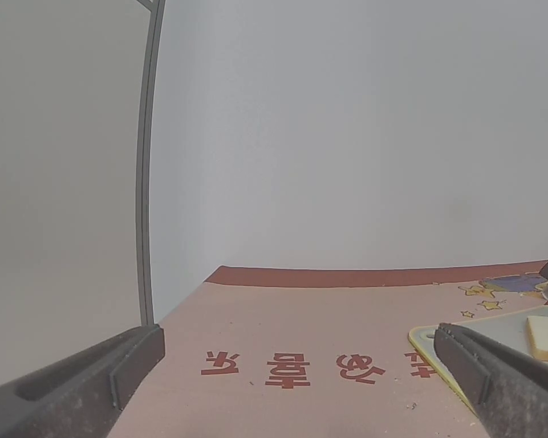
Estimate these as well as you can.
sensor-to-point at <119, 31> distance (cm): 27
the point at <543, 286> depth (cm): 42
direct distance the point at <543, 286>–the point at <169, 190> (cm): 79
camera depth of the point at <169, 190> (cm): 66
